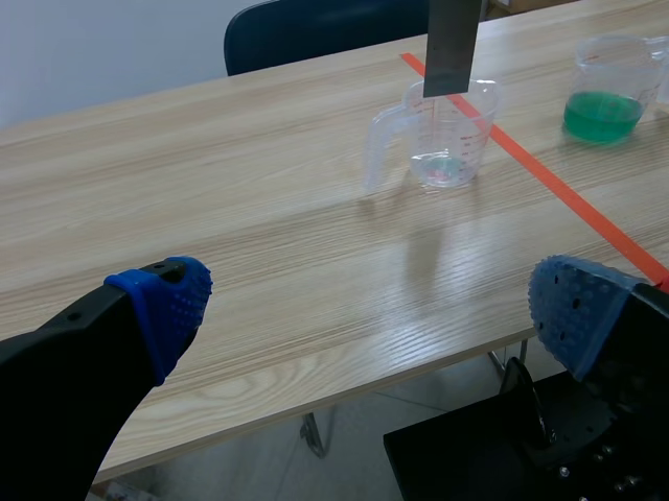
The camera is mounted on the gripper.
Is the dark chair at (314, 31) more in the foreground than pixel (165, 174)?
No

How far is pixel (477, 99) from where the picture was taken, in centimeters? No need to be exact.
Approx. 41 cm

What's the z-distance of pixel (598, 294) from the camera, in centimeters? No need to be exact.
Approx. 8 cm

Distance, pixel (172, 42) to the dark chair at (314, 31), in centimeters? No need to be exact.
Approx. 37 cm

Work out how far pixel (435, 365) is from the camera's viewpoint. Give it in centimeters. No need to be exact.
Approx. 30 cm

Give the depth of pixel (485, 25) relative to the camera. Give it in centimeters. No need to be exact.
Approx. 74 cm

